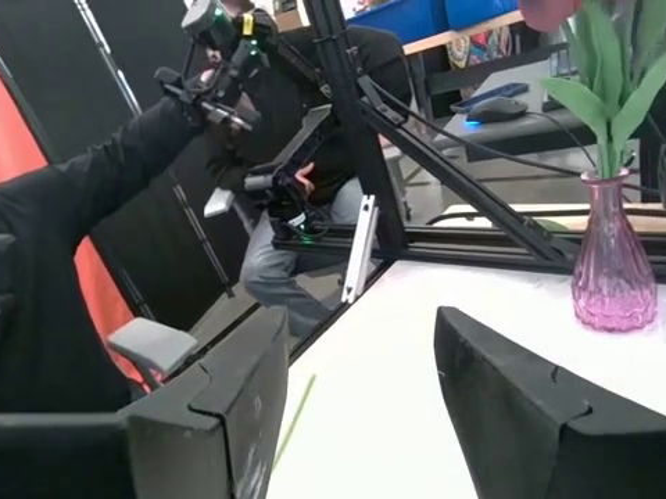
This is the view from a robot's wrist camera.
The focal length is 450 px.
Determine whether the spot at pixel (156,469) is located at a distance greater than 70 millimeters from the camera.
Nope.
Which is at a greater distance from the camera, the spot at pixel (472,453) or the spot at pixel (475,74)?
The spot at pixel (475,74).
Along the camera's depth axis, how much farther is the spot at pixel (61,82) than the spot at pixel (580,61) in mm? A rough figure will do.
1646 millimeters.
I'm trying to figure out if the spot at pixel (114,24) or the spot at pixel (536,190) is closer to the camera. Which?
The spot at pixel (536,190).
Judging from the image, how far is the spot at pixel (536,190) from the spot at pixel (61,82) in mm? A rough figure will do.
2065 millimeters.
